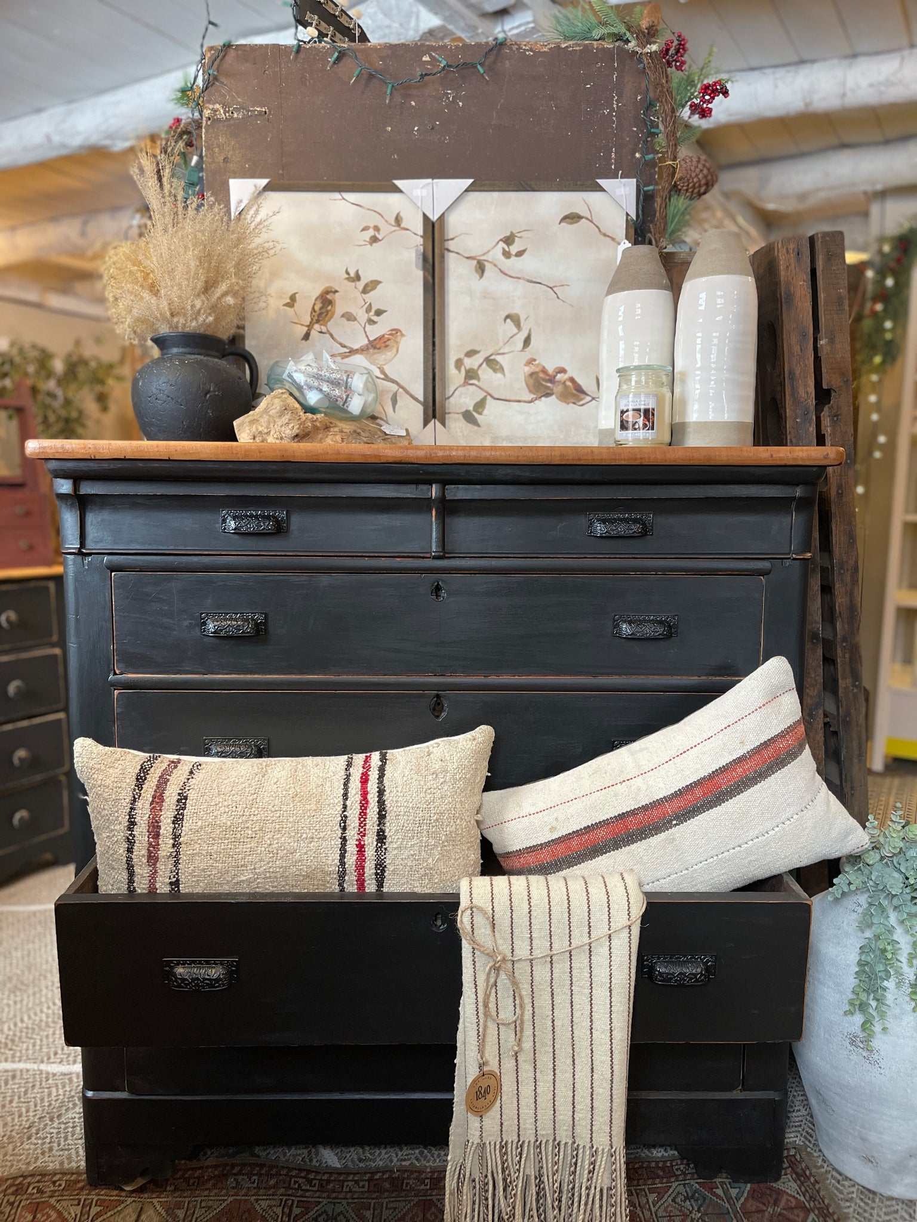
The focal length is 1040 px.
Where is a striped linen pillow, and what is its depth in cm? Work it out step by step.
Pixel: (286, 818)
Edges: (92, 821), (477, 810)
Span in pixels = √((477 − 92)² + (821 − 810)²) = 385 px
Physical span ≈ 45.2 cm
Distance = focal length × physical span ÷ span in pixels = 1040 × 45.2 ÷ 385 = 122.1 cm
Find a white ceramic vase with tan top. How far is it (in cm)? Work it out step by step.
Pixel: (716, 347)
Edges: (710, 445), (723, 230)
Span in pixels = √((723 − 710)² + (445 − 230)²) = 215 px
Physical span ≈ 29.7 cm
Distance = focal length × physical span ÷ span in pixels = 1040 × 29.7 ÷ 215 = 143.7 cm
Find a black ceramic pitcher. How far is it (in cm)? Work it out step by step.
Pixel: (192, 389)
Edges: (134, 412), (257, 363)
Span in pixels = √((257 − 134)² + (412 − 363)²) = 132 px
Physical span ≈ 17.9 cm
Distance = focal length × physical span ÷ span in pixels = 1040 × 17.9 ÷ 132 = 141.0 cm
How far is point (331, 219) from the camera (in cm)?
161.1
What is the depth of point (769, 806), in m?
1.23
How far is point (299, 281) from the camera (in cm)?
162.1
